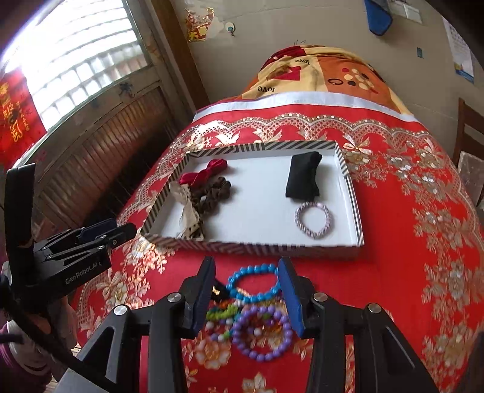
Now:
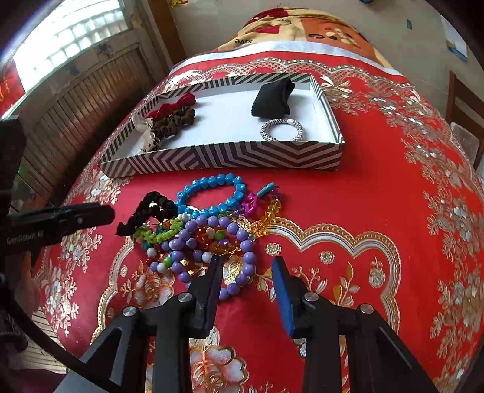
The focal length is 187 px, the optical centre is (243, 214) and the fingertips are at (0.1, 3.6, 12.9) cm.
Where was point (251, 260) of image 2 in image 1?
[290, 335]
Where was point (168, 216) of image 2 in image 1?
[223, 298]
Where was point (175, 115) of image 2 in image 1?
[212, 188]
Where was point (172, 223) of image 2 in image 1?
[229, 308]
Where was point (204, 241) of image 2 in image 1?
[256, 323]
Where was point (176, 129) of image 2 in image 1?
[214, 203]
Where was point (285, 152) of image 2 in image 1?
[317, 251]
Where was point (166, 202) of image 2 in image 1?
[219, 285]
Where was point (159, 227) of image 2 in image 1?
[216, 307]
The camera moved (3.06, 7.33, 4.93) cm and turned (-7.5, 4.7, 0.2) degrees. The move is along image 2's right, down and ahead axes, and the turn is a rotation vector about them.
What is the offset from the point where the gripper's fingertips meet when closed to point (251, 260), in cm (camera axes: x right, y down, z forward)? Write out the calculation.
Same point in image 1: (290, 335)
Lens distortion: too large to triangulate
Depth: about 13.5 cm
Right of the camera = (x - centre x) * depth / focal length = (251 - 243) * 13.5 / 187 = 0.6 cm
Down from the camera = (y - centre y) * depth / focal length = (260 - 214) * 13.5 / 187 = 3.3 cm
Offset = (right, down, depth) - fingertips = (0.6, 3.3, 13.5) - (0.1, 3.6, 12.9) = (0.5, -0.3, 0.6) cm
Between the fingers? maybe
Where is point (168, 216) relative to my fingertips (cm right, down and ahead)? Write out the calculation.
Same point in image 1: (223, 298)
Lens distortion: too large to triangulate
Depth: about 17.3 cm
Right of the camera: about -7.3 cm
Down from the camera: about 0.2 cm
Offset = (right, down, depth) - fingertips = (-7.3, 0.2, 17.3) - (0.1, 3.6, 12.9) = (-7.4, -3.4, 4.4) cm
Between the fingers? no
